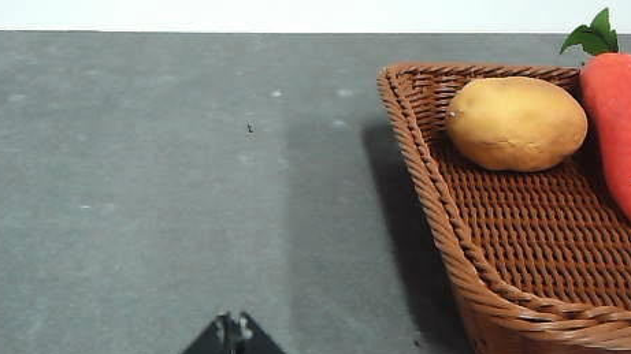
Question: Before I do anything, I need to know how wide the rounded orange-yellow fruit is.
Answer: about 0.061 m

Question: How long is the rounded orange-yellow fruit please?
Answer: about 0.087 m

